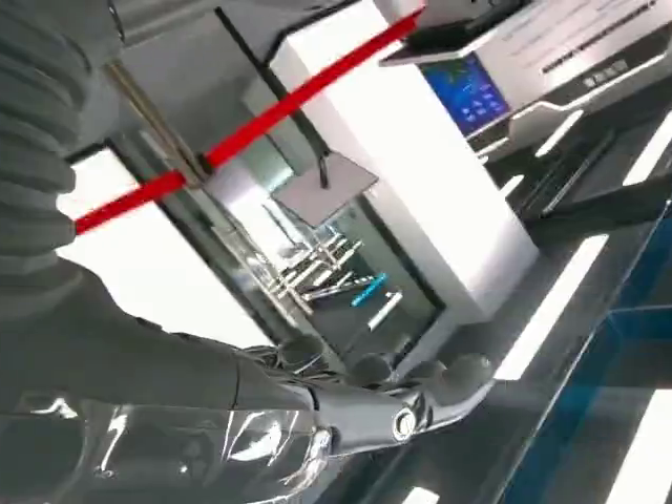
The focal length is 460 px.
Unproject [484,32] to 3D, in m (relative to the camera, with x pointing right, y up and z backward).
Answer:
(0.392, 0.581, -1.165)

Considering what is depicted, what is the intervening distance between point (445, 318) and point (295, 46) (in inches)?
103.68

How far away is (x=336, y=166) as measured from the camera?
5.190 ft

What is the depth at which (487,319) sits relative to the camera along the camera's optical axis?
3.85 m

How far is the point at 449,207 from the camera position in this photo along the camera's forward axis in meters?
3.77

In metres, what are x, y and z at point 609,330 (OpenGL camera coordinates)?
(1.518, -0.435, -2.376)

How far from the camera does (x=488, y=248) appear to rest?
3906 mm

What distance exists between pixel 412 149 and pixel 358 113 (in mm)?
529

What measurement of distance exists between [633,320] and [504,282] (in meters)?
1.63

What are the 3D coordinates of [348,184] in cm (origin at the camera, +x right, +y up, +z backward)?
(4.4, 22.8, -153.8)

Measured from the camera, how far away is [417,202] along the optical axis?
364.2 centimetres

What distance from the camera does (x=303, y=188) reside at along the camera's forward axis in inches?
60.47

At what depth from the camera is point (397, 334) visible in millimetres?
4212

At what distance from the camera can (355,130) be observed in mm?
3473

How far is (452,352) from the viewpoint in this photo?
3871mm

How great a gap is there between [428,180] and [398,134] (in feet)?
1.46

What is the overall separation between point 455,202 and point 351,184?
2.48 meters
